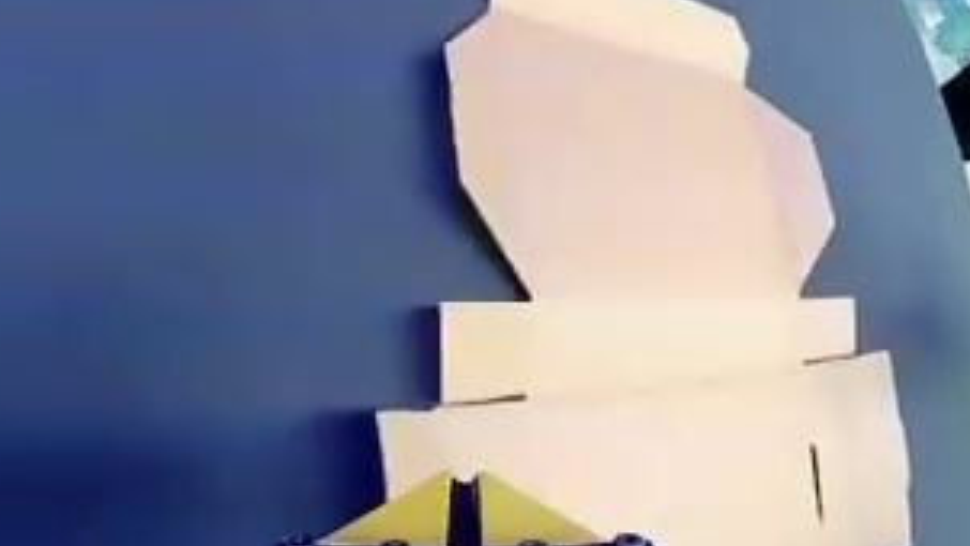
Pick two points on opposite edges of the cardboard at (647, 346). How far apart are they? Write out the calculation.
Real size ≈ 3.9 cm
Edge pixels: (646, 300), (649, 387)
Size in pixels = √((649 - 646)² + (387 - 300)²) = 87 px
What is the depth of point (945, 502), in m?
0.410
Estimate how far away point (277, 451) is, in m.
0.202
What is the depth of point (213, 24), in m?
0.236
